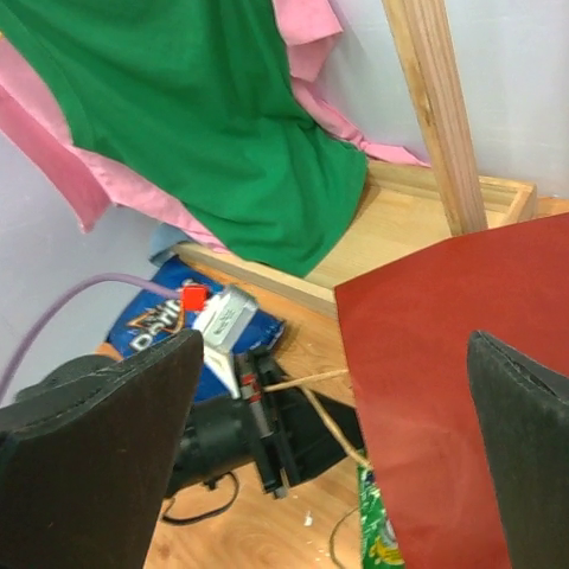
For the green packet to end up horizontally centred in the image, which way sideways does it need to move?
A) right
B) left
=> B
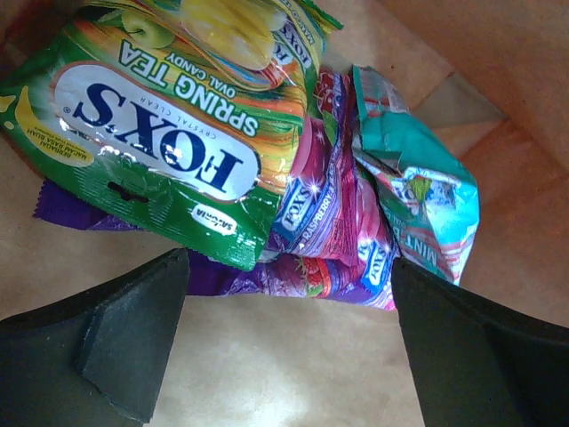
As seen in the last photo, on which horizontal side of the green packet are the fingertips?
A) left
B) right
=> B
